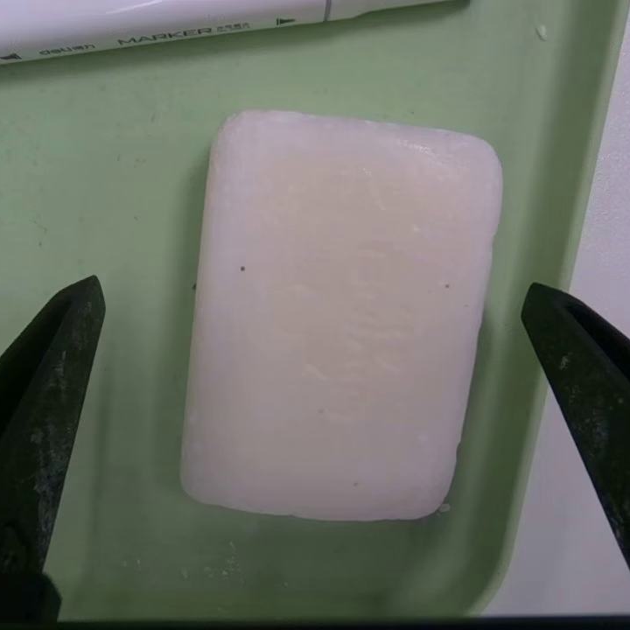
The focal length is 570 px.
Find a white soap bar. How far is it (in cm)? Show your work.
Position in the image: (340, 316)
Edge pixels: (320, 518), (361, 121)
Size in pixels = sqrt((361 - 320)^2 + (518 - 121)^2) = 399 px
Real size: about 8.4 cm
Depth = focal length * real size / size in pixels = 570 * 8.4 / 399 = 12.0 cm
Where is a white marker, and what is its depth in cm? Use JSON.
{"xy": [63, 30], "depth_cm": 12.0}
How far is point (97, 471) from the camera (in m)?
0.149
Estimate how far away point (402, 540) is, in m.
0.152
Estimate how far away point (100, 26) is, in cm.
12.0
